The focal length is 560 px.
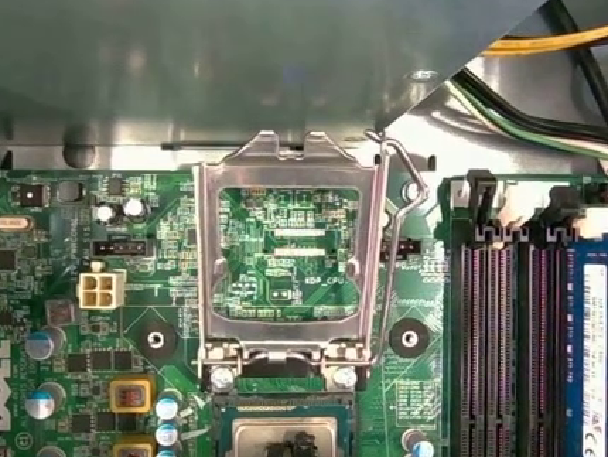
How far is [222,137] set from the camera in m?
0.16

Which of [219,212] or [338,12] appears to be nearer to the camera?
[338,12]

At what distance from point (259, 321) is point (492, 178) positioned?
0.08m

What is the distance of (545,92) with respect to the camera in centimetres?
18.8

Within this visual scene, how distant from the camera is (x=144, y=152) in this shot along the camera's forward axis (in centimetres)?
16.9

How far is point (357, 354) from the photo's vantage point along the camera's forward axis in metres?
0.17

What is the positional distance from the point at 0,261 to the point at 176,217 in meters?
0.05

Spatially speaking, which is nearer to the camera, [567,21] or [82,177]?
[82,177]

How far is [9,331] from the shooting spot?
0.16 metres

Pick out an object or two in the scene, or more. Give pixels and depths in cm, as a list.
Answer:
- cpu (249, 446): 15.5 cm

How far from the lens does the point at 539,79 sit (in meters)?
0.19

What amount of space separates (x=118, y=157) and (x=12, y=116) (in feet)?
0.14

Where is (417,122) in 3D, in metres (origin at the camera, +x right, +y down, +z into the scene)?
(0.036, -0.034, 0.183)

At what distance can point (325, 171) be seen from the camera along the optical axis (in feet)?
0.46

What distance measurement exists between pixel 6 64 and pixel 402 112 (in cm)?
8.3

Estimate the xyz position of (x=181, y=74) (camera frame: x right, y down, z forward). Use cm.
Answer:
(-2.2, -2.8, 10.0)

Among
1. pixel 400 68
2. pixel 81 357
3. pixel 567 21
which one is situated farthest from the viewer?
pixel 567 21

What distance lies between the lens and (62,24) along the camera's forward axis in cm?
7.6
